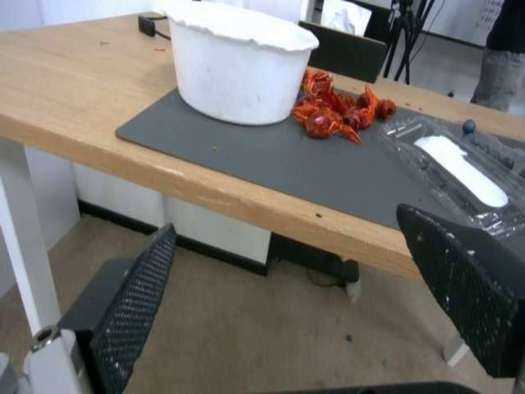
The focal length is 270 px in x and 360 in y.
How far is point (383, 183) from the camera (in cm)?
33.0
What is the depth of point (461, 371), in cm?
111.1
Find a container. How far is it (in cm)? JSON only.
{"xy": [241, 59], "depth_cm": 31.4}
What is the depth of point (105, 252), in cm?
118.2
